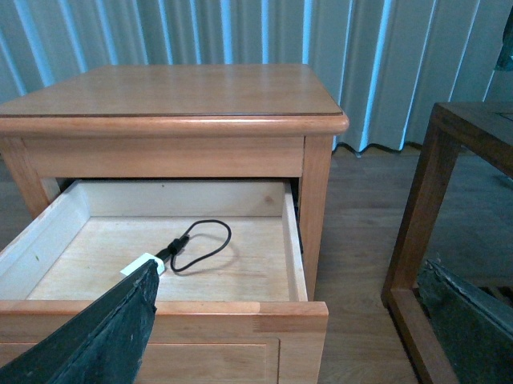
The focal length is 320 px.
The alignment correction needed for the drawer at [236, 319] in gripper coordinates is 1.0 inches left and 5.7 inches down.
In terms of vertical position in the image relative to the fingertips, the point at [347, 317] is further down.
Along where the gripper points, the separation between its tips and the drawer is 3.8 inches.
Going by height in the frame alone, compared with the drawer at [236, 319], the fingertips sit higher.
